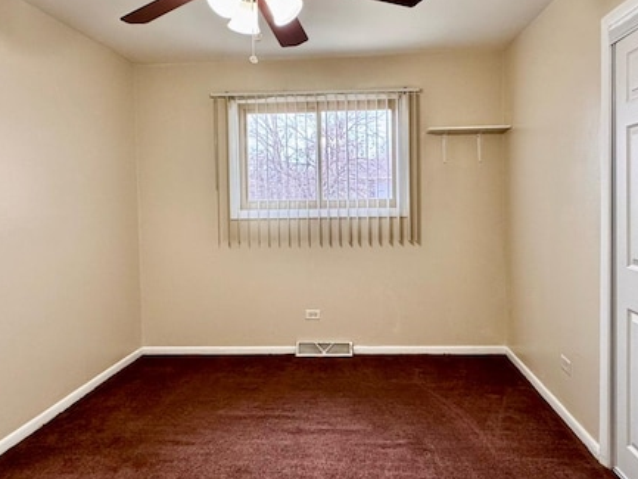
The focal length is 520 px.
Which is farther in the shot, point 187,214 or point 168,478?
point 187,214

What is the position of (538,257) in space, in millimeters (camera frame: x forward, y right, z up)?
(3377, 1461, -119)

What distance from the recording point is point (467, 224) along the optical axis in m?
4.19

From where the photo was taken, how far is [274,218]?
4.29 metres

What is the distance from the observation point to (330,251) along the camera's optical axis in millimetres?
4299

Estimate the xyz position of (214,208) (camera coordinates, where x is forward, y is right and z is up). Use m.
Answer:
(4.37, -0.87, 0.26)

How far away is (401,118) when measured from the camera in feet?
13.7

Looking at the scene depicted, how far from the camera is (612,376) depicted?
2333mm

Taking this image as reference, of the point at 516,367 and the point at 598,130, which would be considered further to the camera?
the point at 516,367

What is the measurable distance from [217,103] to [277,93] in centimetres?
52

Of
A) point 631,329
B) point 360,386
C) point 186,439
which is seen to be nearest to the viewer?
point 631,329

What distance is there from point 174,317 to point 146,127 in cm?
162

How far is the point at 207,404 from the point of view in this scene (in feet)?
10.9

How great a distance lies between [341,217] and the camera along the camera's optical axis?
4.21m

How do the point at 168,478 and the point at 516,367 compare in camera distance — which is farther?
the point at 516,367

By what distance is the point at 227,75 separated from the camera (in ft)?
14.2

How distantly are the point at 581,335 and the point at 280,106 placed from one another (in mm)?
2801

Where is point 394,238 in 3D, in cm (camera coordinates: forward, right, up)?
(422, 62, 1)

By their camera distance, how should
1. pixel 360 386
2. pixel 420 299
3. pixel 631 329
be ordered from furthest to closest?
pixel 420 299 → pixel 360 386 → pixel 631 329

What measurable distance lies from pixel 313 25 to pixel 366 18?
364 millimetres

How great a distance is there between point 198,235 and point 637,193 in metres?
3.28

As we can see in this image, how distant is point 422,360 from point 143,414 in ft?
7.00

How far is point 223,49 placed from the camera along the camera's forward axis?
3.94 meters
